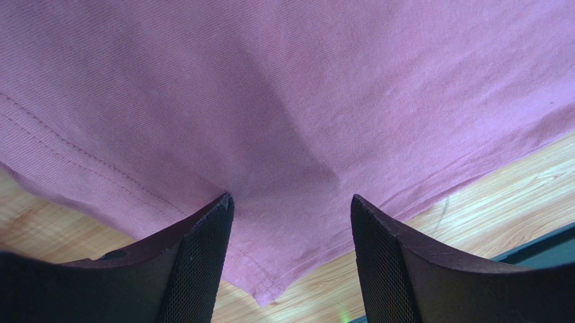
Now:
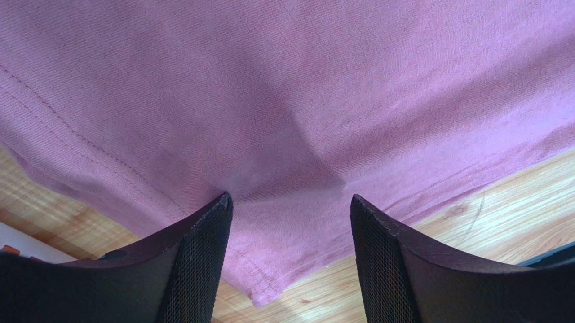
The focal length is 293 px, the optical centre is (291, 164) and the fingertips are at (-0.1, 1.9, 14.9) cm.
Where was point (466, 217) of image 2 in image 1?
[432, 216]
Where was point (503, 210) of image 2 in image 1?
[468, 208]
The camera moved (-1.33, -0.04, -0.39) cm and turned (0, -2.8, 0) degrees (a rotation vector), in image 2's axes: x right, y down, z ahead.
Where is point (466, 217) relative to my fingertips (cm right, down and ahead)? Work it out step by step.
In image 1: (432, 216)
Lens distortion: small
Corrected for the turn = (432, 216) rotated by (0, 2.8, 0) degrees = (450, 217)
Shift in x = 450 - 466 = -16 px
Pixels from centre = 450 - 291 = 159 px
Depth = (focal length · move right - pixels from centre · move ahead) / shift = (293 · (-1.33) - 159 · (-0.39)) / (-16) = (-389.69 - (-62.01)) / (-16) = -327.68 / (-16) = 20.5 cm
Right of the camera ≈ 12.4 cm
Down from the camera ≈ 3.8 cm
Offset = (right, down, depth) - fingertips = (12.4, 3.8, 20.5) - (-0.1, 1.9, 14.9) = (12.5, 1.9, 5.6) cm
Between the fingers? no
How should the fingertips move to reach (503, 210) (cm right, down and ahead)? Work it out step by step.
In image 1: (468, 208)
Lens distortion: small
Corrected for the turn = (468, 208) rotated by (0, 2.8, 0) degrees = (488, 209)
Shift in x = 488 - 503 = -15 px
Pixels from centre = 488 - 291 = 197 px
Depth = (focal length · move right - pixels from centre · move ahead) / shift = (293 · (-1.33) - 197 · (-0.39)) / (-15) = (-389.69 - (-76.83)) / (-15) = -312.86 / (-15) = 20.9 cm
Right of the camera ≈ 15.4 cm
Down from the camera ≈ 3.3 cm
Offset = (right, down, depth) - fingertips = (15.4, 3.3, 20.9) - (-0.1, 1.9, 14.9) = (15.5, 1.4, 6.0) cm
Between the fingers? no
